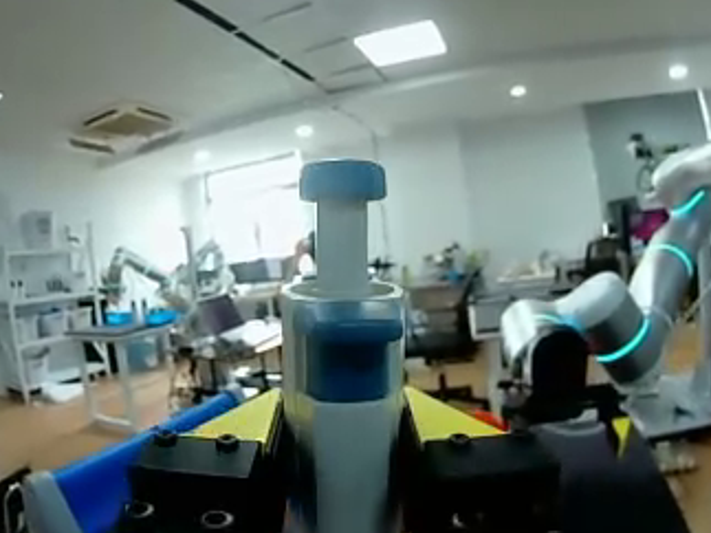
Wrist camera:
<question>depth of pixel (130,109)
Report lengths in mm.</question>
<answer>Around 3658 millimeters.</answer>
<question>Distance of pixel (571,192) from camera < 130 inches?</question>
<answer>No.</answer>
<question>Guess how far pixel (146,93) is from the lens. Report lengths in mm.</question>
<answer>That's 3413 millimeters.</answer>
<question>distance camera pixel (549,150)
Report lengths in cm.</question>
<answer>Depth: 507.0 centimeters.</answer>
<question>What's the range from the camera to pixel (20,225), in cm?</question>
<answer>It's about 392.6 centimeters away.</answer>
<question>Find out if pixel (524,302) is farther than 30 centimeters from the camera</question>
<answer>Yes.</answer>
